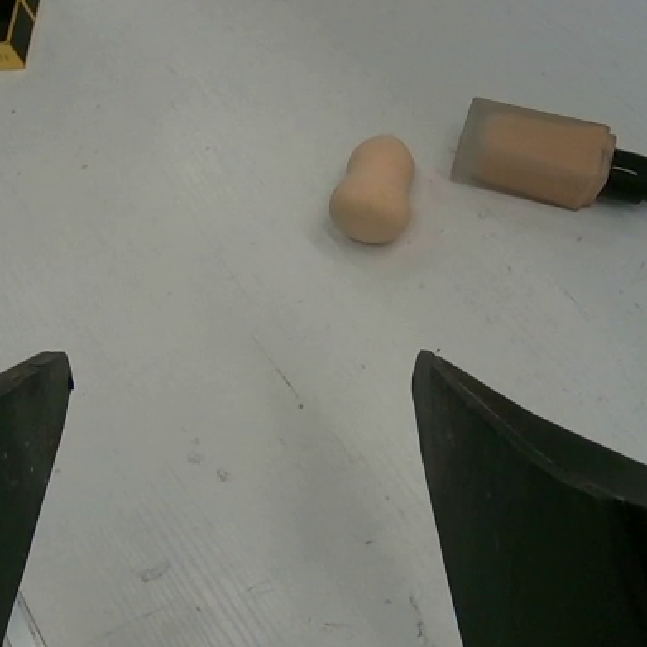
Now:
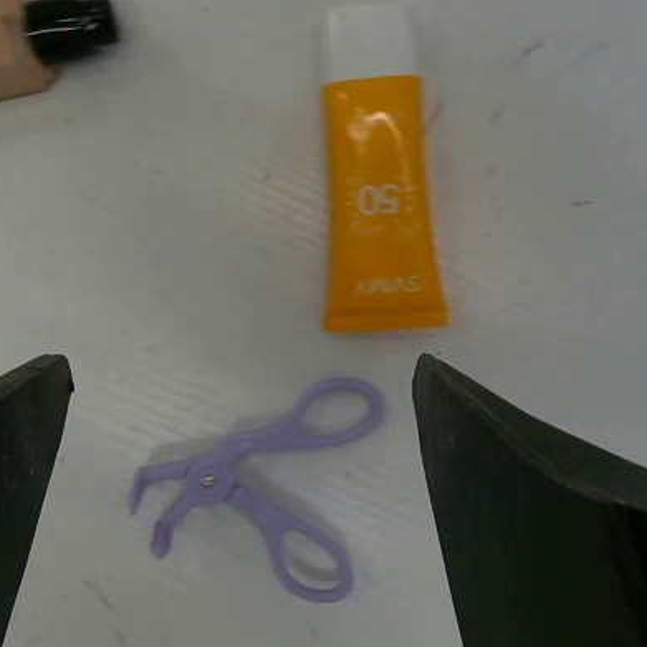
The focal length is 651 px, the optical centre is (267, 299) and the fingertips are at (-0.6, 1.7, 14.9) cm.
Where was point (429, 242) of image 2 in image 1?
out of view
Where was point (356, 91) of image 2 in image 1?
out of view
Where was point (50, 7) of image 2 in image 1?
[629, 159]
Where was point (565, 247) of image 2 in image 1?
out of view
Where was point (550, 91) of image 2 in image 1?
out of view
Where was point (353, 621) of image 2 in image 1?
out of view
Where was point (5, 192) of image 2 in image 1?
[504, 260]
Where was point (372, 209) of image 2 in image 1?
out of view
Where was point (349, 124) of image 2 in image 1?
out of view
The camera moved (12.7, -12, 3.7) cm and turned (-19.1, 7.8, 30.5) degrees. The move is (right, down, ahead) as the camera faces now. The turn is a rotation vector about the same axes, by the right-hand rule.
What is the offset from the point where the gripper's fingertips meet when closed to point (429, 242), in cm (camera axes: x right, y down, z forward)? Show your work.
Same point in image 1: out of view, so can't triangulate
Depth by eye ≈ 23.2 cm
Right of the camera = (x - centre x) × depth / focal length = (429 - 267) × 23.2 / 651 = 5.8 cm
Down from the camera = (y - centre y) × depth / focal length = (242 - 299) × 23.2 / 651 = -2.0 cm
From the fingertips = (right, down, depth) - fingertips = (5.8, -2.0, 23.2) - (-0.6, 1.7, 14.9) = (6.4, -3.7, 8.3) cm
Is that point where the fingertips would close? no
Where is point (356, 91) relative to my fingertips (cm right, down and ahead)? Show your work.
Same point in image 1: out of view, so can't triangulate
Depth by eye ≈ 22.7 cm
Right of the camera = (x - centre x) × depth / focal length = (356 - 267) × 22.7 / 651 = 3.1 cm
Down from the camera = (y - centre y) × depth / focal length = (91 - 299) × 22.7 / 651 = -7.3 cm
From the fingertips = (right, down, depth) - fingertips = (3.1, -7.3, 22.7) - (-0.6, 1.7, 14.9) = (3.7, -9.0, 7.8) cm
Is that point where the fingertips would close? no
